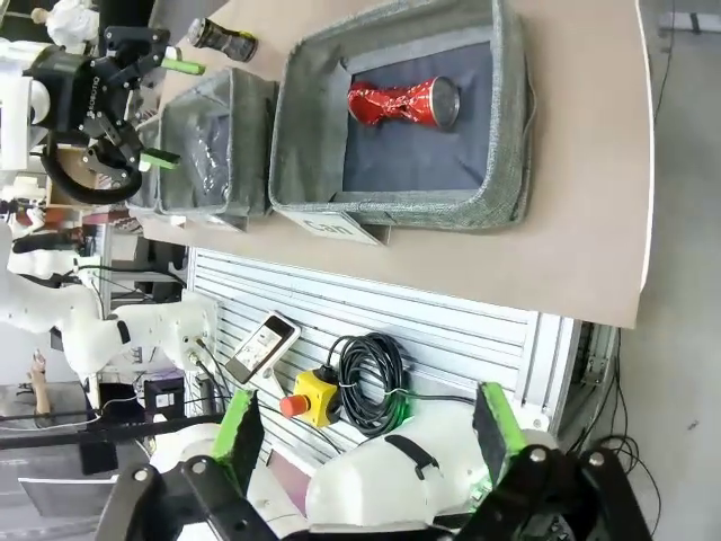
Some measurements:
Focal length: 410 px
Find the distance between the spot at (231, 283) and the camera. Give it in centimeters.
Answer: I'd estimate 97.2 cm.
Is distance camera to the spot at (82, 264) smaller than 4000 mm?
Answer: Yep.
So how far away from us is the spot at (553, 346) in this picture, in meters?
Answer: Close to 0.457 m.
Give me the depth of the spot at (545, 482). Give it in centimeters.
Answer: Depth: 8.8 cm.
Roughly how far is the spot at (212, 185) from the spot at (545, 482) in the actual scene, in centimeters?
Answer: Around 78.1 cm.
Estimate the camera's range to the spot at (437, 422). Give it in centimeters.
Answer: Close to 47.4 cm.
